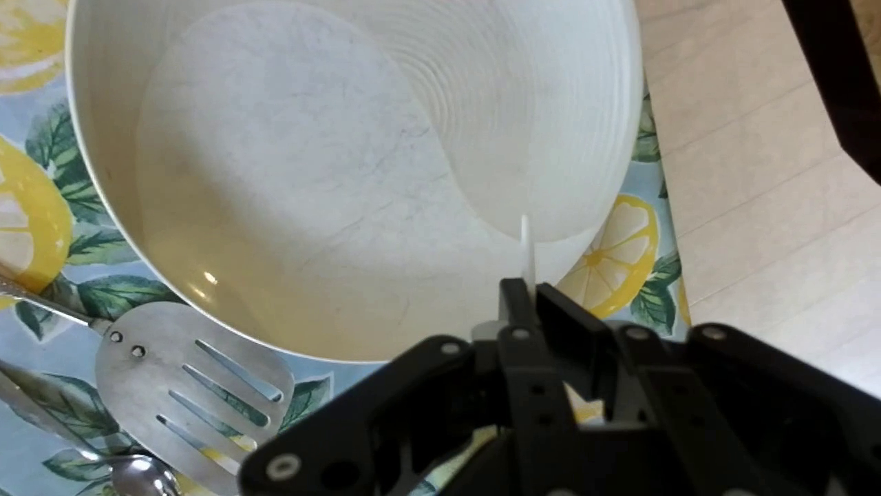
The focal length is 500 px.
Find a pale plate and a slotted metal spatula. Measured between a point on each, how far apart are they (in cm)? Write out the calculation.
Pale plate: at (310, 173), depth ≈ 22.1 cm
Slotted metal spatula: at (173, 359), depth ≈ 23.2 cm
Gap in the image plane ≈ 10.6 cm
Depth gap = 23.2 − 22.1 = 1.1 cm
Straight-line distance = √(gap in the image plane² + depth gap²) = √(10.6² + 1.1²) = 10.7 cm
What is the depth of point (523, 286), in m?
0.161
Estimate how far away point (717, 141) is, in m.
1.199
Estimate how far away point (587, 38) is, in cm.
21.6
